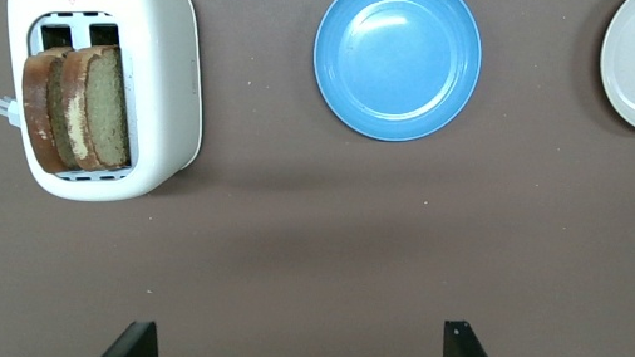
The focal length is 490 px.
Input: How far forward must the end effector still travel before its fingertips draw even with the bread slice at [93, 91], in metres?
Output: 0.234
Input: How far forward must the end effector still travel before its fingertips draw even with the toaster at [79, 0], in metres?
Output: 0.267
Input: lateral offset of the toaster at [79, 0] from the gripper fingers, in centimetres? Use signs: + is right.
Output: -20.8
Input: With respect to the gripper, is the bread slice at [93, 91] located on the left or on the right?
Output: left
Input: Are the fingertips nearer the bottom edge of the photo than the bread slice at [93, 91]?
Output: yes
